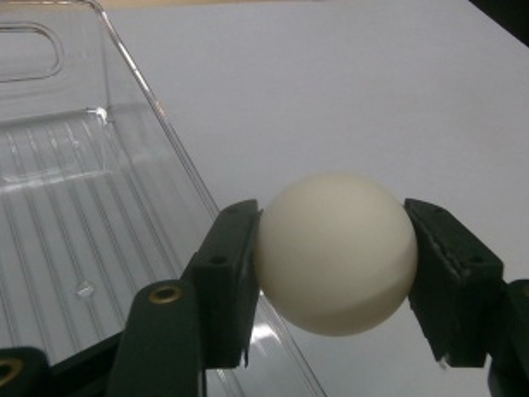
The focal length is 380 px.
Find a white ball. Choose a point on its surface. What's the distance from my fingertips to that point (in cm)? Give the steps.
Where the fingertips would meet: pixel (326, 232), depth ≈ 11.4 cm
White ball: pixel (336, 239), depth ≈ 7.1 cm
Ahead = object depth − fingertip depth = 7.1 − 11.4 = -4.3 cm
Right of the fingertips ≈ -0.2 cm
Down from the fingertips ≈ -0.1 cm
Distance = √(ahead² + right² + down²) = √((-4.3)² + (-0.2)² + (-0.1)²) = 4.3 cm
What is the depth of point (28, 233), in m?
0.189
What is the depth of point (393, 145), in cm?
31.5
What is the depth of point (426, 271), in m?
0.073
